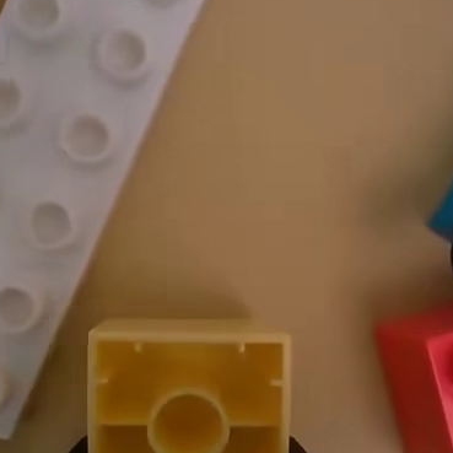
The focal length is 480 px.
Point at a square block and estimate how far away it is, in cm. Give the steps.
Position in the image: (189, 395)
Opposite edges: (90, 450), (287, 450)
Size in pixels = 287 - 90 = 197 px
True size: about 3.2 cm
Depth = focal length * true size / size in pixels = 480 * 3.2 / 197 = 7.8 cm
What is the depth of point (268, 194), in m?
0.099
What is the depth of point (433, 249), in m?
0.102
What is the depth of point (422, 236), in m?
0.101
